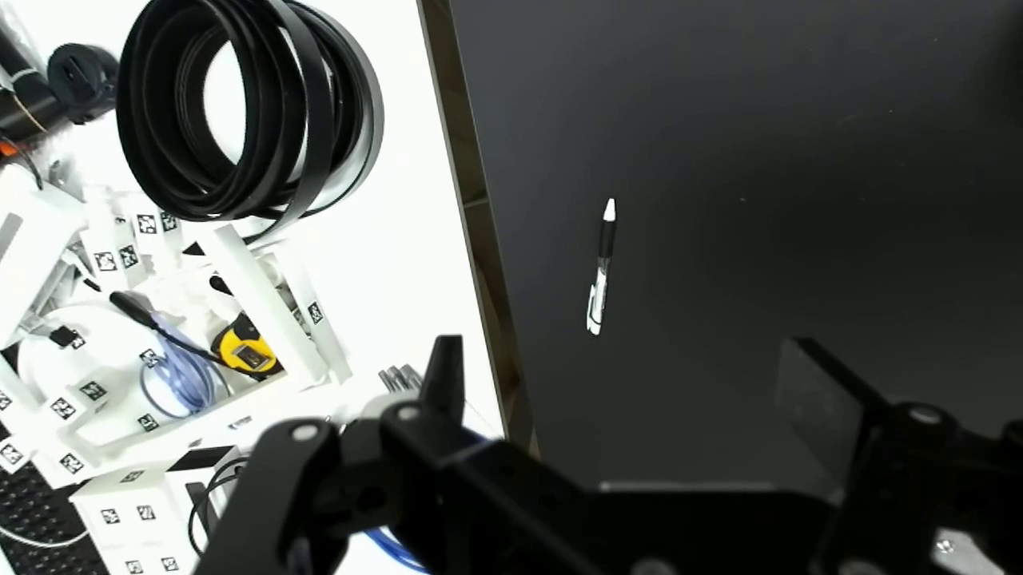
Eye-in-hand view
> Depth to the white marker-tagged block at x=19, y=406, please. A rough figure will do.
25 inches.
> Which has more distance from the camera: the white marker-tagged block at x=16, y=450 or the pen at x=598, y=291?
The white marker-tagged block.
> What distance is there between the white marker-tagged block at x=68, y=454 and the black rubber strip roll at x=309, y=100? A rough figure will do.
17 inches.
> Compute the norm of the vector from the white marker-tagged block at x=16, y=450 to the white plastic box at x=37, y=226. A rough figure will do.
10 inches.
